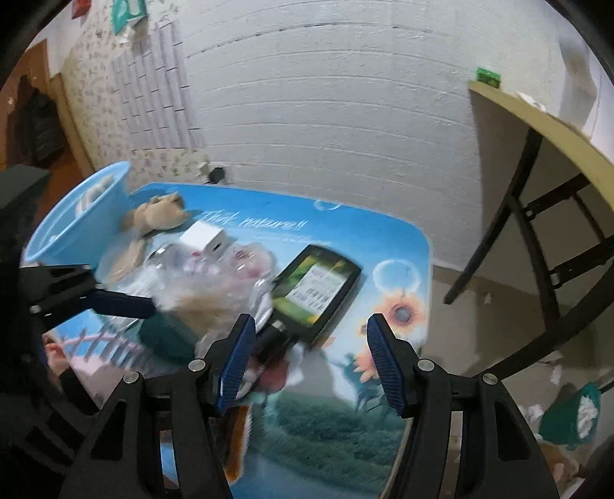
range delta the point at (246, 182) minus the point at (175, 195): 57.7 centimeters
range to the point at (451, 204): 57.3 centimeters
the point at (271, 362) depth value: 17.2 centimeters
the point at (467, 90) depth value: 33.3 centimeters
